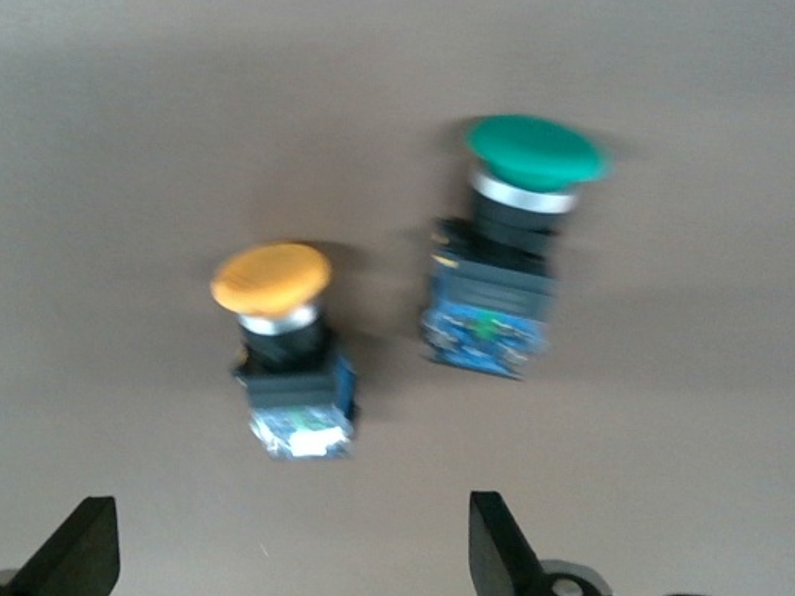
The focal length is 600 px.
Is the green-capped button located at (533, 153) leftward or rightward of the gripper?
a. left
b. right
b
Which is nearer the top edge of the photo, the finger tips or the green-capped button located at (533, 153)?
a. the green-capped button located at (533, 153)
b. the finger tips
a
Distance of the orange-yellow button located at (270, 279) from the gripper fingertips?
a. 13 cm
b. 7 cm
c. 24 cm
b
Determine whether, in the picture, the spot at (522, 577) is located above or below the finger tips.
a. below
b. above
a
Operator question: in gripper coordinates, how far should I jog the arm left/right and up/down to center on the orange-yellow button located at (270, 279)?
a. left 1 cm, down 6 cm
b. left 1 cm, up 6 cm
b
